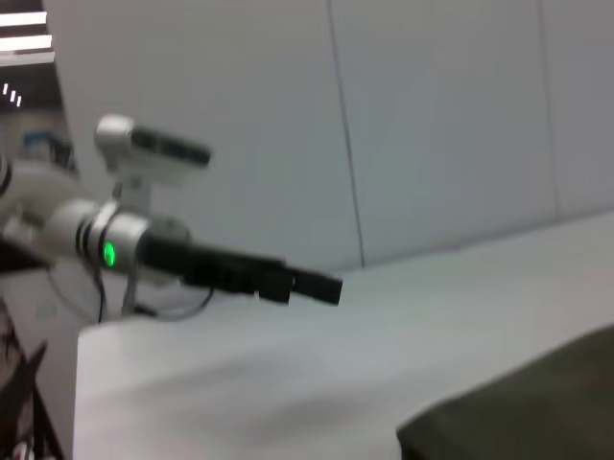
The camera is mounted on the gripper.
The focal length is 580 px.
Guess how far point column 440, row 228 is from the lens. Give it in centimetres. Leave out the unit. 99.2
Does the camera see point column 573, row 101 at a greater distance than point column 460, row 347? yes
I need to know which of point column 584, row 192 and point column 132, row 319 is farther from the camera. point column 584, row 192
